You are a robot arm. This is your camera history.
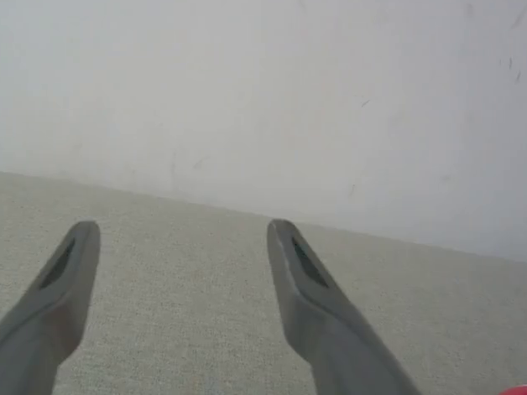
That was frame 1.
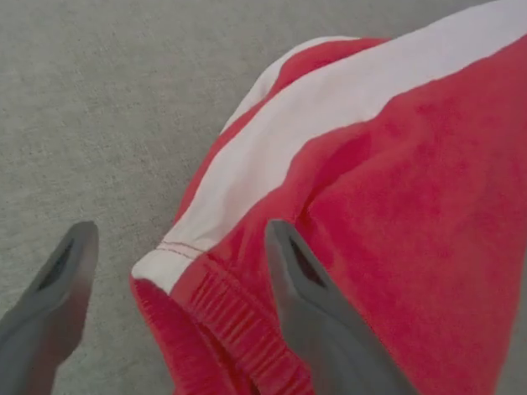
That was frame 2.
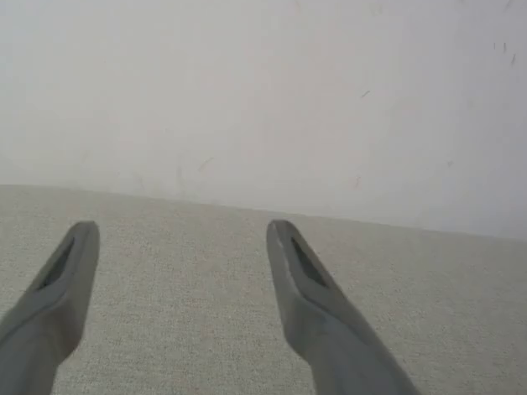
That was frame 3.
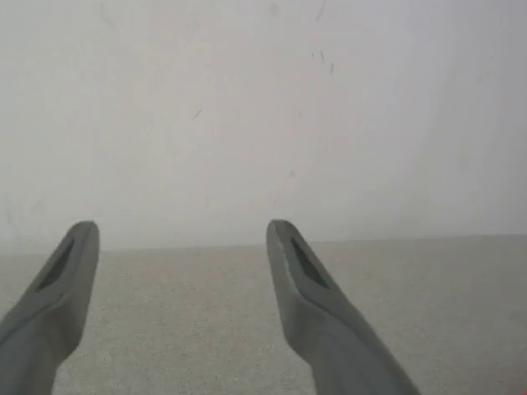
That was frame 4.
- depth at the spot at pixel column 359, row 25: 55.0 centimeters
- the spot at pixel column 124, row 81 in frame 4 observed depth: 46.1 centimeters
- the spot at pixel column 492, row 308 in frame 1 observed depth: 39.8 centimeters
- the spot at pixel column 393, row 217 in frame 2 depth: 16.1 centimeters
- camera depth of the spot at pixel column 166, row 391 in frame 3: 23.8 centimeters
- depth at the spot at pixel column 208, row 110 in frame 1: 55.3 centimeters
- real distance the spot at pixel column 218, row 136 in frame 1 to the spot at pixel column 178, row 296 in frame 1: 31.0 centimeters
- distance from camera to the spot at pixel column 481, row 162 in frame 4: 75.8 centimeters
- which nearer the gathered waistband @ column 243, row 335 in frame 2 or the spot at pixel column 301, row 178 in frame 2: the gathered waistband @ column 243, row 335 in frame 2
